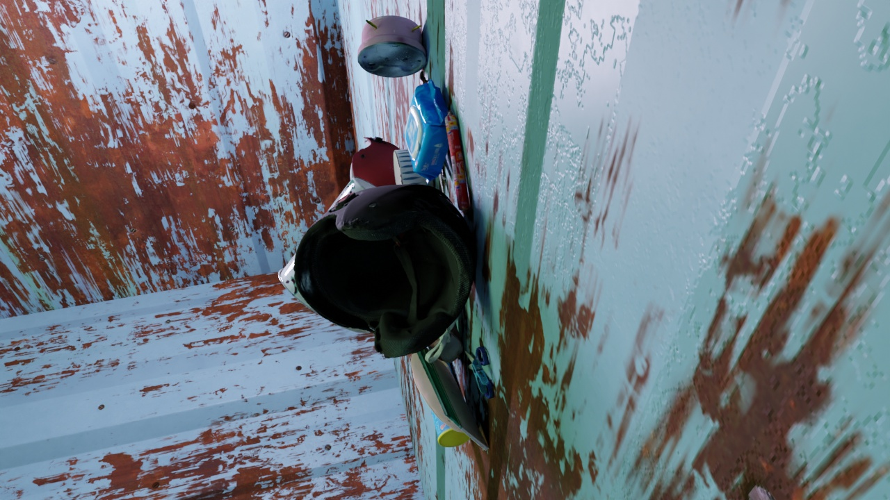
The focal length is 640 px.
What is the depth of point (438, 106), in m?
1.124
